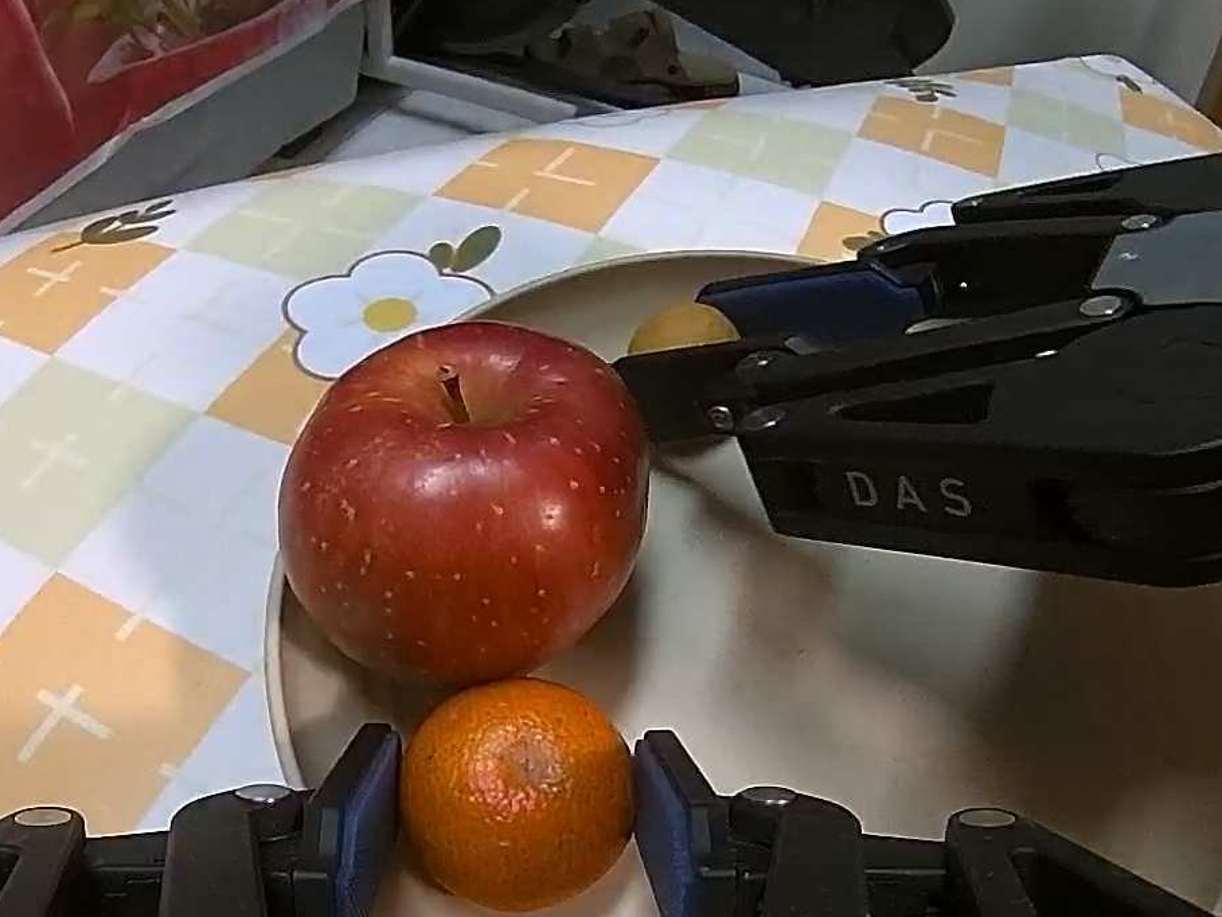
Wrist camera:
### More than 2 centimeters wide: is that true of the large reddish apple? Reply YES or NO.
YES

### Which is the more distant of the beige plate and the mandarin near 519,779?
the beige plate

